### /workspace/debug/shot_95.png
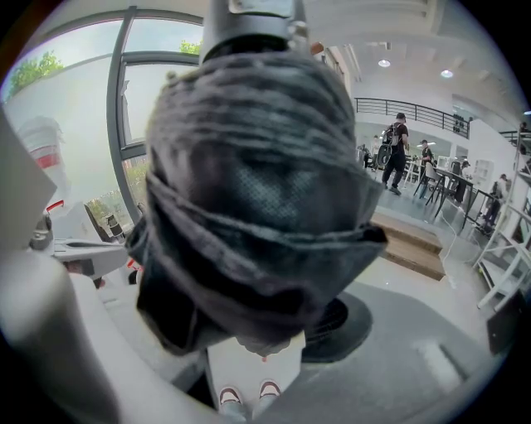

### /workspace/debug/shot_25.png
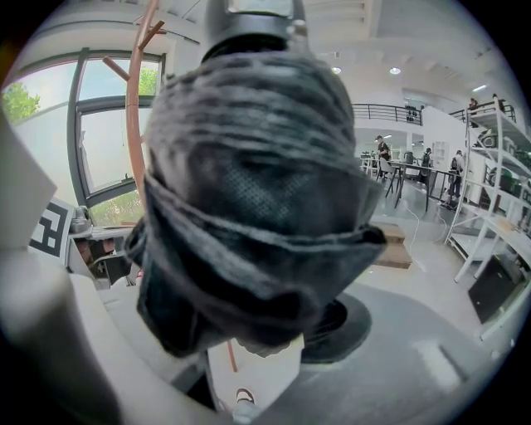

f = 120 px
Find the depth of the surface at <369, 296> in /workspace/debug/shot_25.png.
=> Estimated at 0.73 metres.
